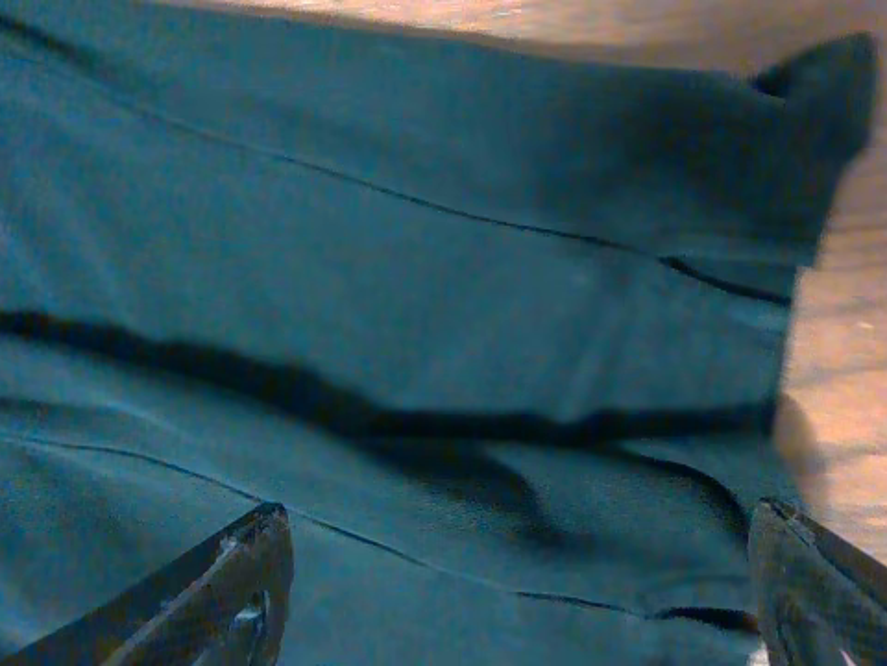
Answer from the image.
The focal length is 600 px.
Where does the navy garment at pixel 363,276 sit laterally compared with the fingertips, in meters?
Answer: left 0.053 meters
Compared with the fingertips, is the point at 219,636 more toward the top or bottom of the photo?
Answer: bottom
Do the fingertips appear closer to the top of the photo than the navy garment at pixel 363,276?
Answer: no
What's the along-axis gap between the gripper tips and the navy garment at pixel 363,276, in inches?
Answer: ~4.9 inches
